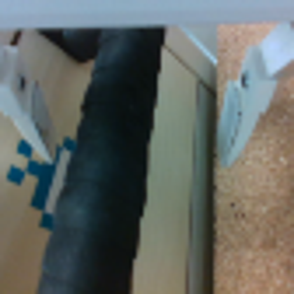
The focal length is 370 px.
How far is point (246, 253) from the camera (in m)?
0.249
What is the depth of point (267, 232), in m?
0.246
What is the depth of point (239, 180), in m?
0.281
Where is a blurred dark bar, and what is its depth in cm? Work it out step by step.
Pixel: (113, 159)
Endpoints: (72, 157), (145, 166)
Size in the image = sqrt((145 - 72)^2 + (166 - 157)^2) = 74 px
Physical size ≈ 2.7 cm
Distance = focal length * physical size / size in the image = 370 * 2.7 / 74 = 13.5 cm
